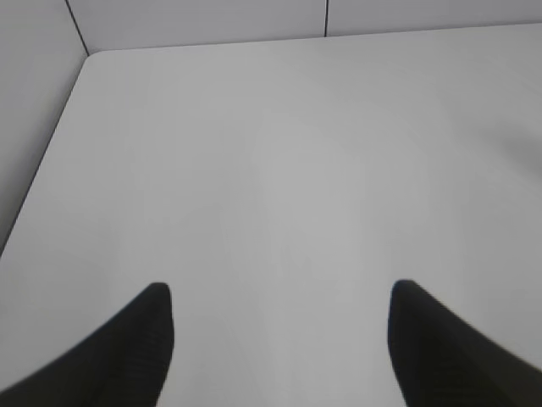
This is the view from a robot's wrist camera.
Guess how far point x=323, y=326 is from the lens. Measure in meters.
0.362 m
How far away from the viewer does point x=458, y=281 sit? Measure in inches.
15.1 in
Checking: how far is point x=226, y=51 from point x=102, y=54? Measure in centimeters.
20.6 cm
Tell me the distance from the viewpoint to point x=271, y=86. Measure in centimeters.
60.9 cm
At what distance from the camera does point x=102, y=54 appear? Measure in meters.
0.691 m
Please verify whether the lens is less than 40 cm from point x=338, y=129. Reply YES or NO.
NO
